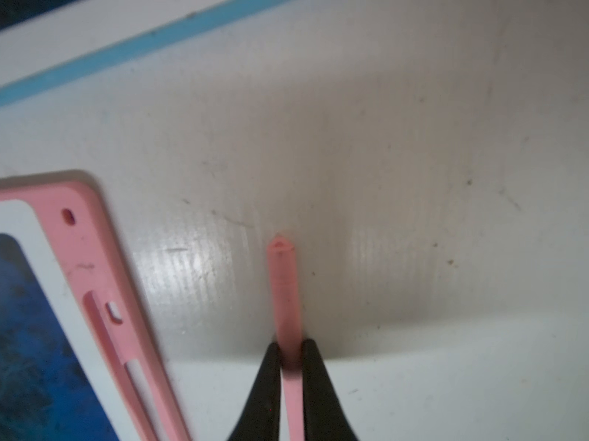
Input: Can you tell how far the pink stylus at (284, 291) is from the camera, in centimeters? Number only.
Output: 8.5
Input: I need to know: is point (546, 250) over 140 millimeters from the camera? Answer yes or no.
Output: no
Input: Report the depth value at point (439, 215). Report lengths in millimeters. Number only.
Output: 82
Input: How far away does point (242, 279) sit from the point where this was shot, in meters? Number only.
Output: 0.084
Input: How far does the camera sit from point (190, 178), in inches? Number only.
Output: 2.8
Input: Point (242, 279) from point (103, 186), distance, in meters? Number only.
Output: 0.050
